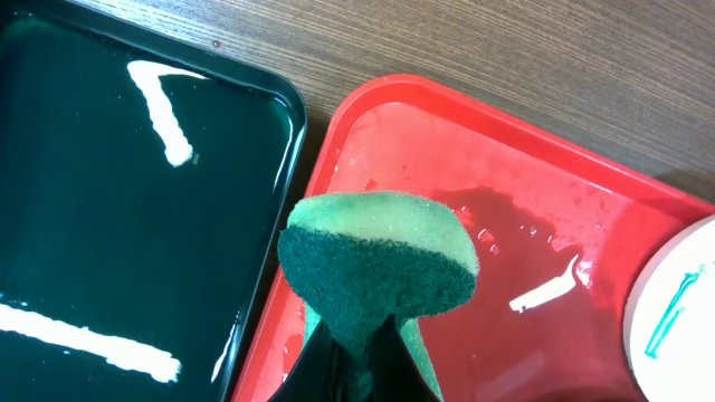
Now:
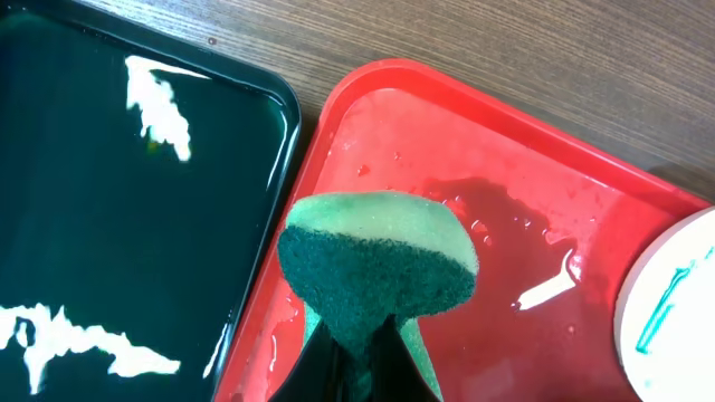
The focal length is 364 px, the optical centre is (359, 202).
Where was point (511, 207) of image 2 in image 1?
[517, 215]
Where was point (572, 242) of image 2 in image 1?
[578, 249]
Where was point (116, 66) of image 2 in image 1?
[120, 68]
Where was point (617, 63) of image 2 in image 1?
[619, 66]
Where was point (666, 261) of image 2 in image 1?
[675, 266]
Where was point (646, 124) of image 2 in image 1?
[649, 127]
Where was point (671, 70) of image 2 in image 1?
[673, 74]
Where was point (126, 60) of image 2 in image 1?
[131, 64]
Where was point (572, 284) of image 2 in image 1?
[579, 289]
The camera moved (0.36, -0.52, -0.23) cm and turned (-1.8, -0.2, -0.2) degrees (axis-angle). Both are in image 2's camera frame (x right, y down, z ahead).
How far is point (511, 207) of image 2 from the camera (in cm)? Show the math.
Same point in image 1: (517, 215)
Lens distortion: small
With the camera's turn undone = (517, 215) rotated by (1.8, 0.2, 0.2) degrees = (518, 204)
Parallax in x = 518 - 511 = 7 px, too small to triangulate
Depth by eye ≈ 25.6 cm
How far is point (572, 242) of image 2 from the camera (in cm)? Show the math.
Same point in image 1: (578, 249)
Lens distortion: small
With the camera's turn undone = (578, 249) rotated by (1.8, 0.2, 0.2) degrees = (579, 238)
Parallax in x = 579 - 572 = 7 px, too small to triangulate
Depth by eye ≈ 26.6 cm
